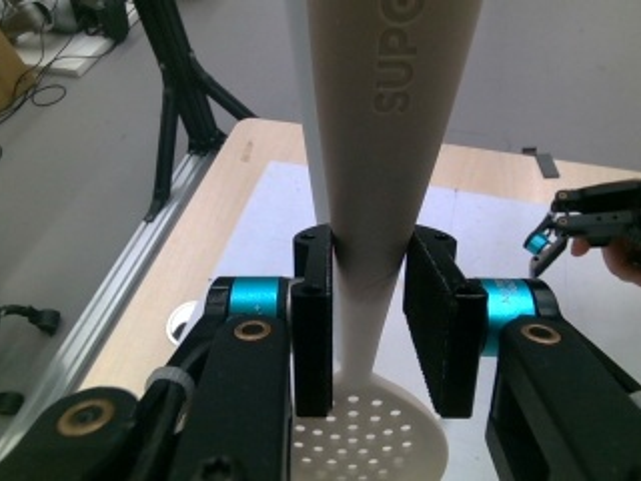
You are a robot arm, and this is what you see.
pixel 587,49 camera distance: 179 cm.
proximity winner pixel 539,343 vs pixel 351,305: Pixel 539,343.
depth at pixel 147,195: 145 cm.
distance pixel 205,31 to pixel 351,305: 220 cm.
viewer distance to pixel 163,71: 129 cm.
pixel 117,87 depth from viewpoint: 182 cm.
pixel 205,31 range from camera: 202 cm.
real distance pixel 147,195 to pixel 539,343: 152 cm.
